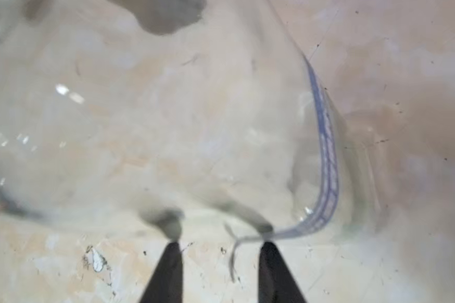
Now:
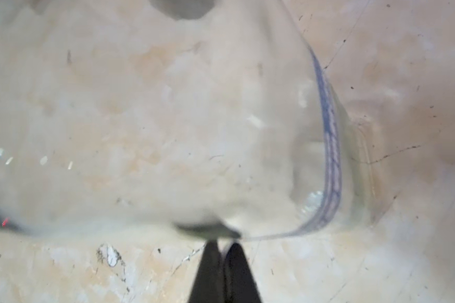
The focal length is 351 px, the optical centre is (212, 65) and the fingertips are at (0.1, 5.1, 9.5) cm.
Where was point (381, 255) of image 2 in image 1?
[356, 243]
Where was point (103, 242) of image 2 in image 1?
[90, 247]
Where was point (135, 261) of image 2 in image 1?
[121, 265]
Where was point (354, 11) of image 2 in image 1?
[326, 18]
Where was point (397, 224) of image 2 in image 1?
[370, 212]
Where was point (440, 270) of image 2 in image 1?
[409, 254]
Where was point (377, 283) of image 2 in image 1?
[352, 270]
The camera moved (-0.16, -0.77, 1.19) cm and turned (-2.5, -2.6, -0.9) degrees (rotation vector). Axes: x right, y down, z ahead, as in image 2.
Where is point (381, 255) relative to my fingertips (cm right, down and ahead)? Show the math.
In image 1: (356, 243)
Lens distortion: small
Corrected for the turn = (356, 243) rotated by (2.5, 2.6, 0.9) degrees = (369, 230)
Shift in y = 230 - 255 = -25 px
Pixels from centre = 230 - 65 = 165 px
Depth = (focal length * move down - pixels from centre * move ahead) / shift = (351 * (-0.77) - 165 * 1.19) / (-25) = (-270.27 - 196.35) / (-25) = -466.62 / (-25) = 18.7 cm
Right of the camera: about 9.0 cm
Down from the camera: about 9.5 cm
From the fingertips = (right, down, depth) - fingertips = (9.0, 9.5, 18.7) - (0.1, 5.1, 9.5) = (8.9, 4.4, 9.2) cm
Is that point where the fingertips would close? no
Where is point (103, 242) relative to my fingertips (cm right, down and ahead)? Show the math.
In image 1: (90, 247)
Lens distortion: small
Corrected for the turn = (90, 247) rotated by (2.5, 2.6, 0.9) degrees = (107, 224)
Shift in y = 224 - 242 = -18 px
Pixels from centre = 224 - 65 = 159 px
Depth = (focal length * move down - pixels from centre * move ahead) / shift = (351 * (-0.77) - 159 * 1.19) / (-18) = (-270.27 - 189.21) / (-18) = -459.48 / (-18) = 25.5 cm
Right of the camera: about -8.0 cm
Down from the camera: about 12.0 cm
From the fingertips = (right, down, depth) - fingertips = (-8.0, 12.0, 25.5) - (0.1, 5.1, 9.5) = (-8.1, 6.9, 16.0) cm
Is that point where the fingertips would close? no
